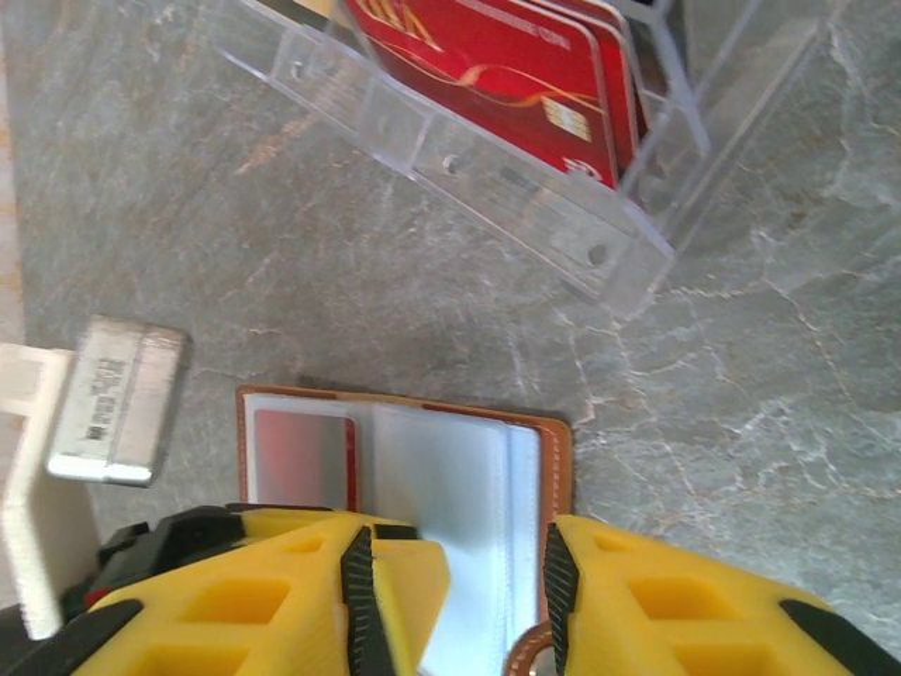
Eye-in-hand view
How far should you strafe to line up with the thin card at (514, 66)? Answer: right 0.011 m
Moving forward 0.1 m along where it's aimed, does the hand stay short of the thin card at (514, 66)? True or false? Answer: false
